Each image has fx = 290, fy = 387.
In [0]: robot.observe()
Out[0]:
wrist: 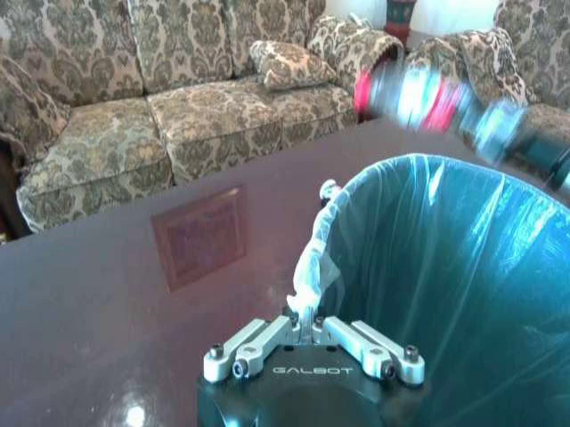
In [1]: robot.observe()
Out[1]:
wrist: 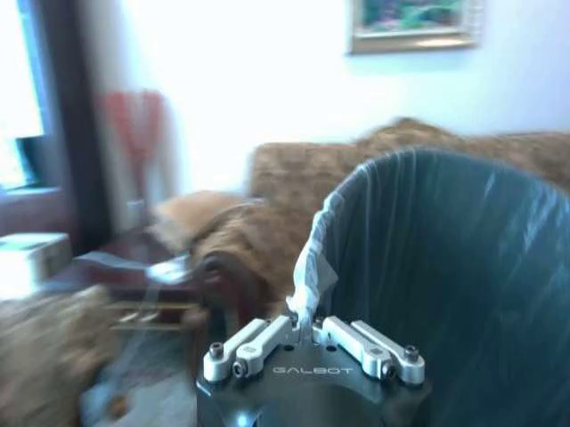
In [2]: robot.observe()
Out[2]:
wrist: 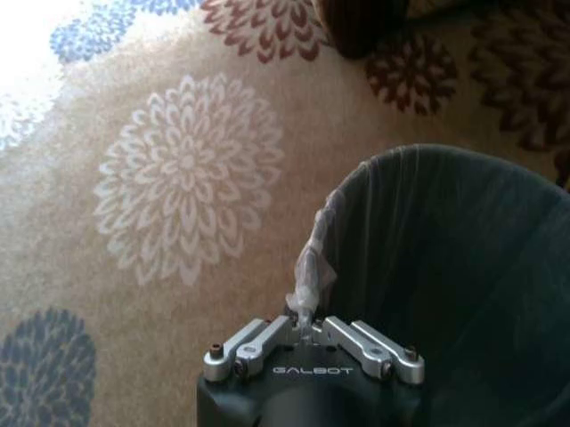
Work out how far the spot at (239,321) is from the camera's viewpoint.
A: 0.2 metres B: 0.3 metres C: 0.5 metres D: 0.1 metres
C
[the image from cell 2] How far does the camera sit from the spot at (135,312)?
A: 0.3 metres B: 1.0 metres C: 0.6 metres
C
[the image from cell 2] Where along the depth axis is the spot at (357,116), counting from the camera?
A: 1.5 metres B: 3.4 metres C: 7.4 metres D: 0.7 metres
D
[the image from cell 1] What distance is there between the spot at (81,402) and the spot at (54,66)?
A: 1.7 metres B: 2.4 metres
A
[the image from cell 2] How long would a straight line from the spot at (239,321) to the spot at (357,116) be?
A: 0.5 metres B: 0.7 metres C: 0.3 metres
A
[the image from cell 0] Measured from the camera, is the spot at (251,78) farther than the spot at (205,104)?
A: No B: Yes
B
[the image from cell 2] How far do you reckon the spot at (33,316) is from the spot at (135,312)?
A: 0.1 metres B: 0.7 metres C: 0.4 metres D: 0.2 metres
D
